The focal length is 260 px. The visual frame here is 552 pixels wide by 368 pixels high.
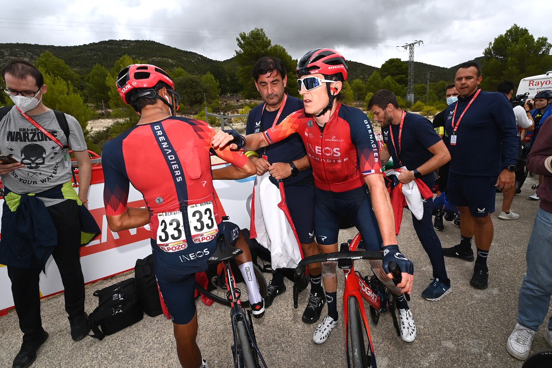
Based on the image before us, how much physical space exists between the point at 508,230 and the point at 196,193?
5.99 m

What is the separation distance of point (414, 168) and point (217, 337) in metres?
3.15

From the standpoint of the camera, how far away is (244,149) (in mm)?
2662

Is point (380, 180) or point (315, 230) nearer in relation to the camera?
point (380, 180)

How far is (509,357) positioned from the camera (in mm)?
2477

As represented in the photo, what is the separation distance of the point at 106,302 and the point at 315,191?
295 cm

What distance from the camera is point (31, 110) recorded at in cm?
269

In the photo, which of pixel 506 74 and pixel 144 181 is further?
pixel 506 74

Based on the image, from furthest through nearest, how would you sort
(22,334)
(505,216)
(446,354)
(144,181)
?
(505,216)
(22,334)
(446,354)
(144,181)

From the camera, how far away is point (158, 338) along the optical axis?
3.04 meters

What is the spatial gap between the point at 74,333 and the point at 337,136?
12.2ft

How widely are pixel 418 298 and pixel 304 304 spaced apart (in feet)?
4.89

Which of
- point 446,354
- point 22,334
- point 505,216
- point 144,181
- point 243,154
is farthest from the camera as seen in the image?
point 505,216

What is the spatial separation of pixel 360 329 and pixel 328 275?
574mm

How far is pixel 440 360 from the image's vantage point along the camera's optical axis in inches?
99.3

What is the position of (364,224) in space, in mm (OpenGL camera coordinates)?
(844, -390, -2459)

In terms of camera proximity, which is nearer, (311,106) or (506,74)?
(311,106)

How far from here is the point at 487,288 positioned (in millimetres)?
3434

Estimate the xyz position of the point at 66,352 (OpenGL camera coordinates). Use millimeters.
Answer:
(-2372, -1904, -2904)

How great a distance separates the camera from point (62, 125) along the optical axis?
9.23 ft

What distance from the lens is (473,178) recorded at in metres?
3.35

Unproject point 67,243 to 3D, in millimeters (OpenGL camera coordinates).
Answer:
(-2361, -678, -2914)

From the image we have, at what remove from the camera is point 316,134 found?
2455 mm
